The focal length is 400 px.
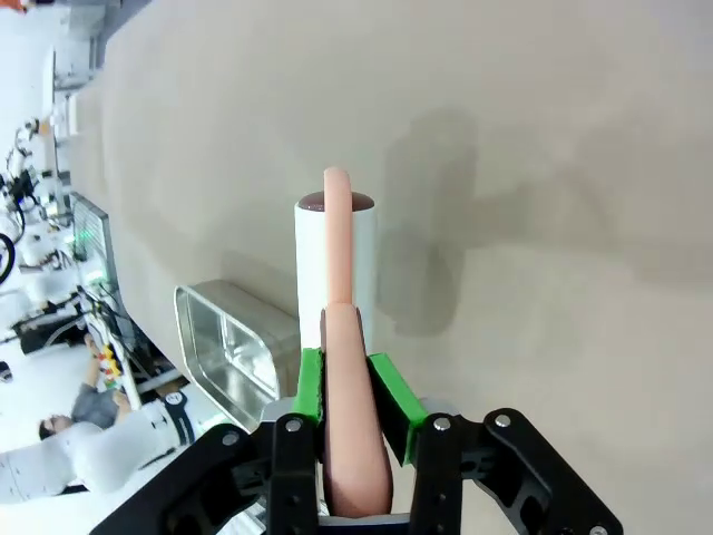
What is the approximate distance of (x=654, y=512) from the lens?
0.171m

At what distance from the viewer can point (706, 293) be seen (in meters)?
0.142

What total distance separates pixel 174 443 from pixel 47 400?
10.728ft

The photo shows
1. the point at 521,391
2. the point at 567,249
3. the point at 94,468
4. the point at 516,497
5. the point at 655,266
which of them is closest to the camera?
the point at 516,497

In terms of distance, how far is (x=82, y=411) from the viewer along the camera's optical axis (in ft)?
6.869

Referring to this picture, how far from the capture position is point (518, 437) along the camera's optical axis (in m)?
0.102

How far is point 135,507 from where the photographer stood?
0.074 metres

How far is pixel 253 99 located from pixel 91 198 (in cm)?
178.2

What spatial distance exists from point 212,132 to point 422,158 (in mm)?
260

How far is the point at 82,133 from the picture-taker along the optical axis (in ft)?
4.669

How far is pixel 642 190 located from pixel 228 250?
0.379 meters

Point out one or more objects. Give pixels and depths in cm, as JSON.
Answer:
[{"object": "steel pan", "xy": [223, 346], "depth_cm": 46.2}, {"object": "lint roller", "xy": [335, 268], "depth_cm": 17.5}, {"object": "table", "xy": [535, 134], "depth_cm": 18.7}]

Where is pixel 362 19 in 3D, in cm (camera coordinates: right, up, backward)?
(0.3, 17.4, -23.7)

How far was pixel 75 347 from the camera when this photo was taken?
3.282 meters

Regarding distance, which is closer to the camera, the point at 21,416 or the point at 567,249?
the point at 567,249

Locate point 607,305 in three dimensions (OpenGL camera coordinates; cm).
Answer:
(12.9, -1.6, -18.1)

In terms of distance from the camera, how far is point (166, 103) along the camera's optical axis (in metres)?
0.454

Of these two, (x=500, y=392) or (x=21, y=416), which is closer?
(x=500, y=392)
